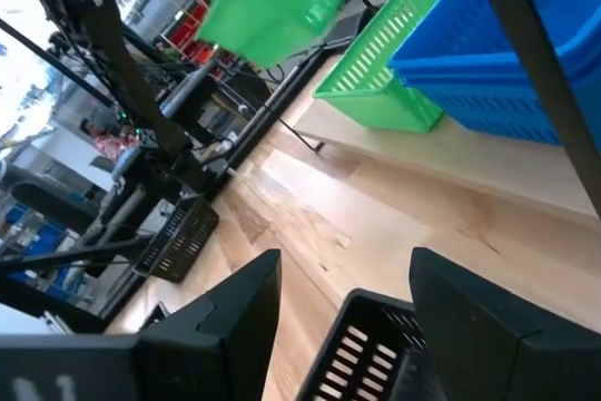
<question>The blue basket at (456, 61) sits toward which compass direction, east or west, if this photo was taken with the camera level and looking north?</question>
<answer>East</answer>
<question>Turning the photo upside down by spinning it 180 degrees, on which side would the blue basket at (456, 61) appear, right or left?</question>
<answer>Left</answer>
